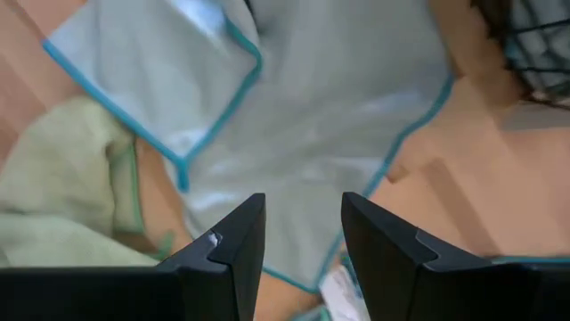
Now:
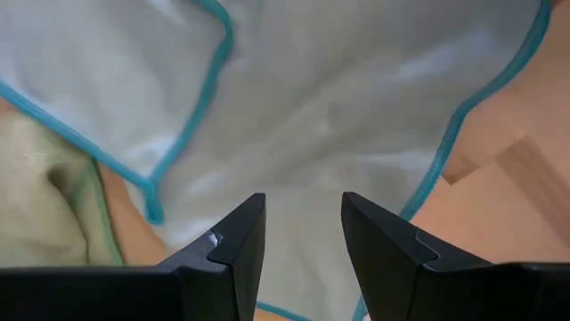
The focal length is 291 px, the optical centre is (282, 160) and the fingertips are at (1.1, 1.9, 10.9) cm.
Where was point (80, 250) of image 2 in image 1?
[110, 211]
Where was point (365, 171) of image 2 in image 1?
[336, 169]
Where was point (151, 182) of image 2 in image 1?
[185, 161]
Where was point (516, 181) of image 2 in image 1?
[432, 186]
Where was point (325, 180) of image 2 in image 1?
[308, 173]
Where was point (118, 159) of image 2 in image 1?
[162, 141]
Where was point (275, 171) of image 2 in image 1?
[274, 164]
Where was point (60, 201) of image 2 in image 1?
[105, 169]
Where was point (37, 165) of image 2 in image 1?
[100, 139]
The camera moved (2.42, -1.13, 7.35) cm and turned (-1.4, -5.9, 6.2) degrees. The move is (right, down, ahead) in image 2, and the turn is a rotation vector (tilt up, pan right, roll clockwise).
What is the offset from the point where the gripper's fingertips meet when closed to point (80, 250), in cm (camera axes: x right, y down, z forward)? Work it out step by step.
Match in image 1: (110, 211)
Lens distortion: small
Without the rotation = (110, 211) rotated by (1.4, 5.9, -6.2) degrees = (154, 217)
Shift in x = 154 - 80 = 74 px
Pixels from centre = 154 - 282 = -128 px
Depth = (focal length * move right - pixels from centre * move ahead) / shift = (291 * 2.42 - (-128) * 7.35) / 74 = (704.22 - (-940.8)) / 74 = 1645.02 / 74 = 22.2 cm
Right of the camera ≈ -15.6 cm
Down from the camera ≈ 6.9 cm
From the fingertips = (right, down, depth) - fingertips = (-15.6, 6.9, 22.2) - (1.1, 1.9, 10.9) = (-16.7, 5.0, 11.3) cm
Would closing now pinch that exact spot? no
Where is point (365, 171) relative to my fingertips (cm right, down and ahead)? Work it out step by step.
Match in image 1: (336, 169)
Lens distortion: small
Without the rotation = (336, 169) rotated by (1.4, 5.9, -6.2) degrees = (368, 154)
Shift in y = 154 - 171 = -17 px
Pixels from centre = 154 - 160 = -6 px
Depth = (focal length * move down - pixels from centre * move ahead) / shift = (291 * (-1.13) - (-6) * 7.35) / (-17) = (-328.83 - (-44.1)) / (-17) = -284.73 / (-17) = 16.7 cm
Right of the camera = (x - centre x) * depth / focal length = (365 - 282) * 16.7 / 291 = 4.8 cm
Down from the camera = (y - centre y) * depth / focal length = (171 - 160) * 16.7 / 291 = 0.6 cm
From the fingertips = (right, down, depth) - fingertips = (4.8, 0.6, 16.7) - (1.1, 1.9, 10.9) = (3.7, -1.3, 5.8) cm
Would closing now pinch that exact spot? no
